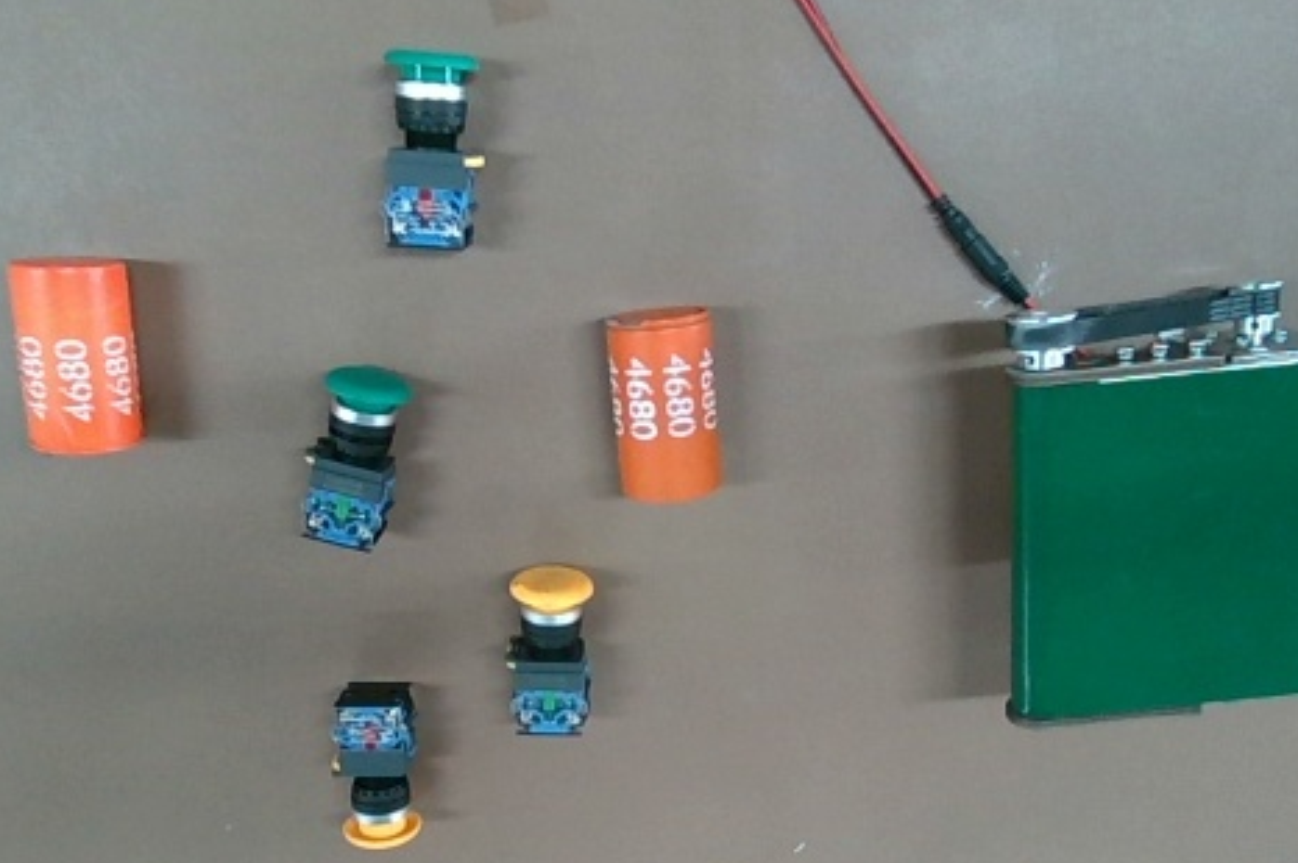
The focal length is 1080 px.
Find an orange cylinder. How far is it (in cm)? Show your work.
Position in the image: (71, 302)
Opposite edges: (67, 261), (86, 452)
Size in pixels = √((86 - 67)² + (452 - 261)²) = 192 px
Real size ≈ 8.0 cm
Distance from the camera = focal length × real size / size in pixels = 1080 × 8.0 / 192 = 45.0 cm
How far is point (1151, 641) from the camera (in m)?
0.46
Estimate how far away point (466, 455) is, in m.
0.51
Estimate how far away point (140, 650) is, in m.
0.54
